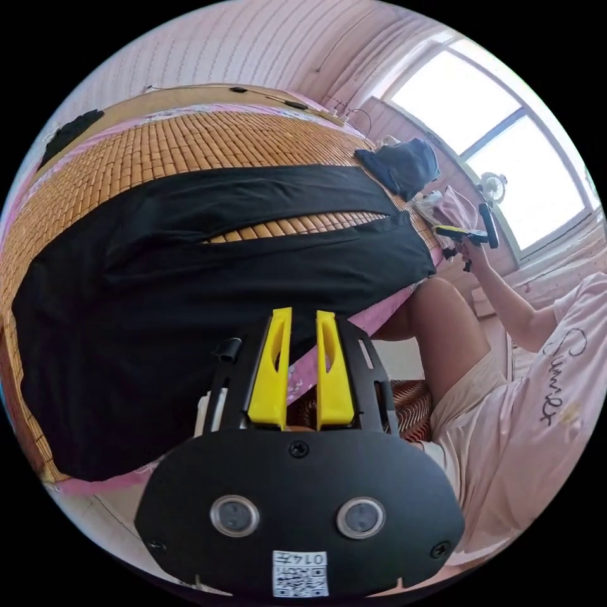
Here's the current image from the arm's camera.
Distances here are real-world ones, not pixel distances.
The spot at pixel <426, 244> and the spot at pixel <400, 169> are thirty-four centimetres apart.
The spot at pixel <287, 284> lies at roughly twenty-four centimetres from the camera.
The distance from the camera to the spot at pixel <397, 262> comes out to thirty-eight centimetres.
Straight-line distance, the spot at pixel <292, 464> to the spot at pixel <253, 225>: twenty-nine centimetres.
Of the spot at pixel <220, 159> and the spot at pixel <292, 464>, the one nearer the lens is the spot at pixel <292, 464>.
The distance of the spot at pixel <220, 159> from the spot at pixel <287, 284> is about thirty-four centimetres.
